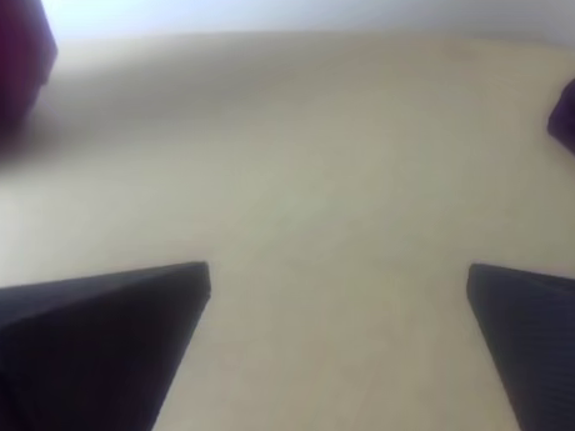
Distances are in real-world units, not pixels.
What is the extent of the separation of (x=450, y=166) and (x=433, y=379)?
150mm

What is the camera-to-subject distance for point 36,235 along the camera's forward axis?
0.915 ft

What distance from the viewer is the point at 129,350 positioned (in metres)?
0.077

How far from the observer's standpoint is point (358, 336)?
0.201 meters

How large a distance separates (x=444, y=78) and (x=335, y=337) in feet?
0.853

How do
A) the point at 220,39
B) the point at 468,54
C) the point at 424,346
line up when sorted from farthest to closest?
the point at 220,39
the point at 468,54
the point at 424,346

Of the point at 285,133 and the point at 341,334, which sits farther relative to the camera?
the point at 285,133

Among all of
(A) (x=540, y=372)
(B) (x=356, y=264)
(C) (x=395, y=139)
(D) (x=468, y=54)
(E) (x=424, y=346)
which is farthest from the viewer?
(D) (x=468, y=54)

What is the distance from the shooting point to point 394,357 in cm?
19.1

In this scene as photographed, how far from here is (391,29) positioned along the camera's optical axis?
0.526 m

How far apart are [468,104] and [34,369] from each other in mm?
341

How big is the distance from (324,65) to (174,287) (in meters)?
0.336

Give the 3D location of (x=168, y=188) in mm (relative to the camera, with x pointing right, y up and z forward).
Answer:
(-84, 18, 294)

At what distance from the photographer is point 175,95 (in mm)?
384

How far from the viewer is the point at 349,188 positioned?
0.272 meters

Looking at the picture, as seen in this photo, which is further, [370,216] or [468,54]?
[468,54]

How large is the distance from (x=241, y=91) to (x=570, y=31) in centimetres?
44.1

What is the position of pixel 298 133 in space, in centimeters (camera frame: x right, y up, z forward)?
(0.8, 6.2, 31.8)

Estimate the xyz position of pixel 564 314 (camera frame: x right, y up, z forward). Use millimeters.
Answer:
(49, -19, 64)

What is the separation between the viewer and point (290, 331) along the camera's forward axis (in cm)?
20.9

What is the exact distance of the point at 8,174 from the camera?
1.107 feet

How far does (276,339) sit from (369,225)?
87 millimetres

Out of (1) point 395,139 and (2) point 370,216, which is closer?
(2) point 370,216
